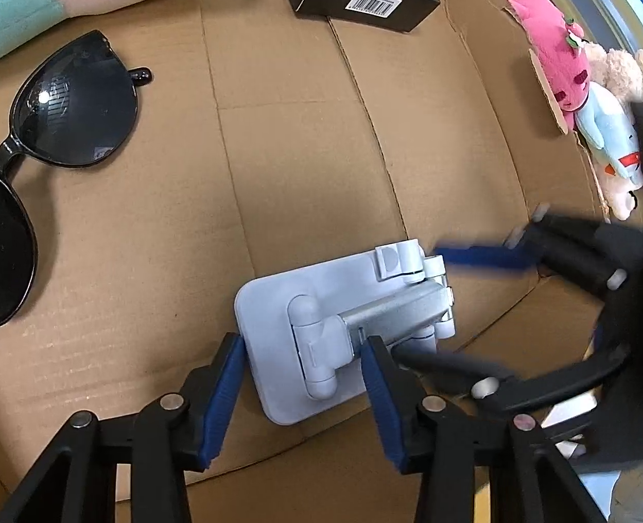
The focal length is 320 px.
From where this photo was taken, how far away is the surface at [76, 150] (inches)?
I'd say 4 inches.

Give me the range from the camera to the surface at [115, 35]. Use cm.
The camera is 11 centimetres from the surface at [115, 35].

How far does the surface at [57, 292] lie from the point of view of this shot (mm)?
About 99 millimetres.

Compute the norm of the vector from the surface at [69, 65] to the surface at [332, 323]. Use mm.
About 155 millimetres, straight-line.

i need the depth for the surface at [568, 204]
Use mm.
Roughly 213 millimetres.

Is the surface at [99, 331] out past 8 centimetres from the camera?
Yes

